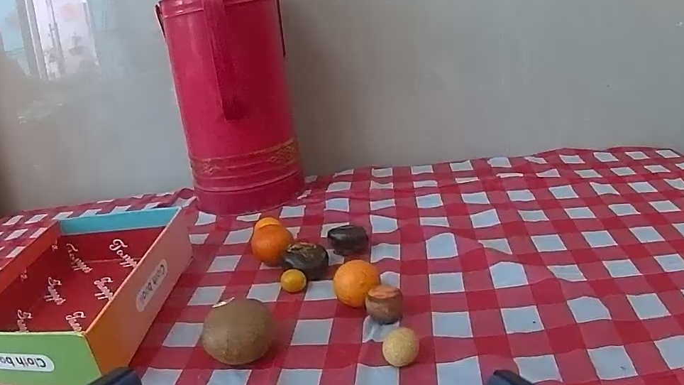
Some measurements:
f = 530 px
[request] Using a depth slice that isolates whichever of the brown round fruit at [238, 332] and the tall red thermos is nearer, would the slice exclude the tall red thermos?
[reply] yes
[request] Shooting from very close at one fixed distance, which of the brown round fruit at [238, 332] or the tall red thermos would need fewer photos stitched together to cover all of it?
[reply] the brown round fruit
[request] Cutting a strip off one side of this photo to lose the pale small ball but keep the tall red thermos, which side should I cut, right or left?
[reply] right
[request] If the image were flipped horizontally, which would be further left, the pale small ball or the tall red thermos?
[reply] the pale small ball
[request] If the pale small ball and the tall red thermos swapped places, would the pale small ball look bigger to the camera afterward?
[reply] no
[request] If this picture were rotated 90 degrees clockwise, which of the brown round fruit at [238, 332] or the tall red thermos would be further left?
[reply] the brown round fruit
